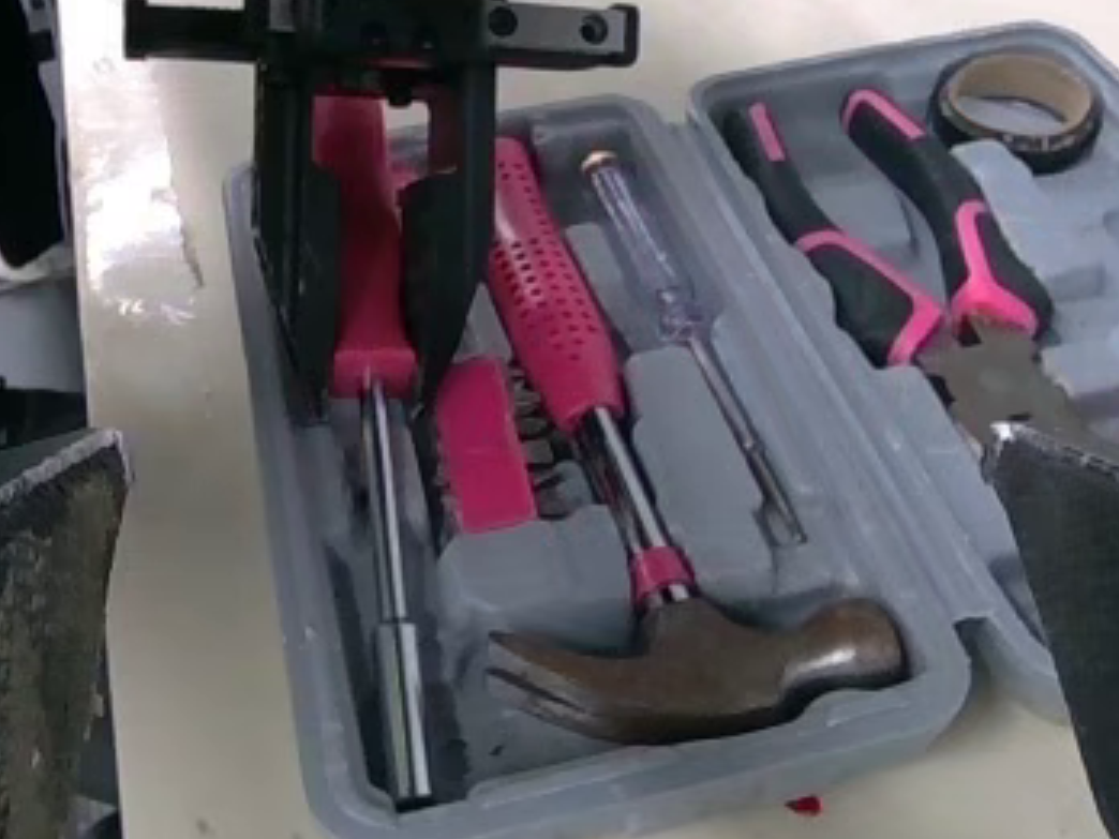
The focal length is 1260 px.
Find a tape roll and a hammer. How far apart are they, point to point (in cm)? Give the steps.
Tape roll: at (985, 101), depth ≈ 34.3 cm
Hammer: at (705, 679), depth ≈ 21.9 cm
Gap in the image plane ≈ 16.6 cm
Depth gap = 34.3 − 21.9 = 12.4 cm
Straight-line distance = √(gap in the image plane² + depth gap²) = √(16.6² + 12.4²) = 20.7 cm
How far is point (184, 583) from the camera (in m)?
0.264
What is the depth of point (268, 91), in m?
0.254
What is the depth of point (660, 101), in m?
0.379
